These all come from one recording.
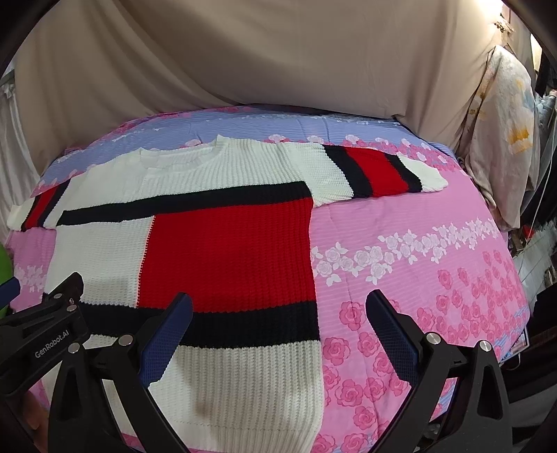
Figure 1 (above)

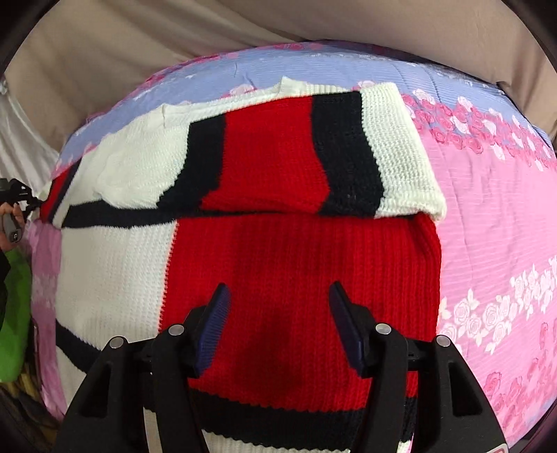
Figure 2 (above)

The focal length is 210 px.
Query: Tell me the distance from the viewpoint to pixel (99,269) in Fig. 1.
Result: 243 millimetres.
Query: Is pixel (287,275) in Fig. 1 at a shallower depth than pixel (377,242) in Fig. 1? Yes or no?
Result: Yes.
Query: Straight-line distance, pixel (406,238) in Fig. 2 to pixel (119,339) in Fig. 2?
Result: 222 millimetres.
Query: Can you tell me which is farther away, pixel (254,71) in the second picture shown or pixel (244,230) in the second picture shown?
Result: Pixel (254,71) in the second picture shown.
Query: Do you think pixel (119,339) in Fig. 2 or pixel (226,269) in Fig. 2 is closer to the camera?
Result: Pixel (119,339) in Fig. 2.
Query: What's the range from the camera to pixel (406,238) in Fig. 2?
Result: 177 millimetres.
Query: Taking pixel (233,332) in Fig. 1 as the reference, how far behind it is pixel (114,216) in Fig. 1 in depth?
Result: 78 millimetres.
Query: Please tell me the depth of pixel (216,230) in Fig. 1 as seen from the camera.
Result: 302 millimetres.
